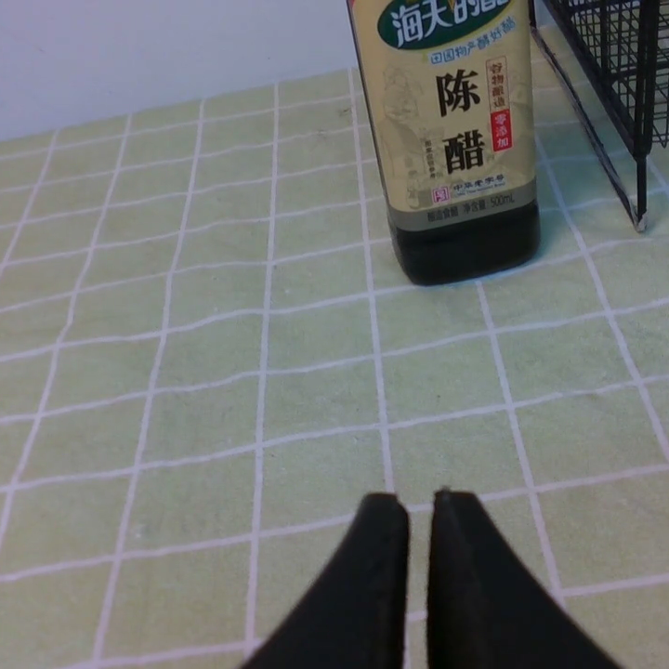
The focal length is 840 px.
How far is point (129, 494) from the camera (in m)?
0.328
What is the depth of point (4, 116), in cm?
55.5
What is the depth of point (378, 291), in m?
0.397
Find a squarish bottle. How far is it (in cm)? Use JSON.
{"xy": [439, 47], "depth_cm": 31.6}
